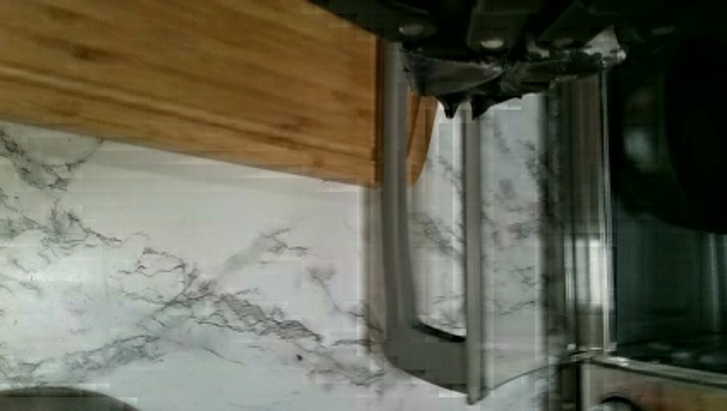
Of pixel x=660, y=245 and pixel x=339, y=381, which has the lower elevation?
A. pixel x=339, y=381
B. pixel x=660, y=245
A
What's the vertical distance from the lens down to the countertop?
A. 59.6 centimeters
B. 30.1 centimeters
B
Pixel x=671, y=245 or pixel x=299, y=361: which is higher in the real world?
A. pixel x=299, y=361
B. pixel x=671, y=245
B
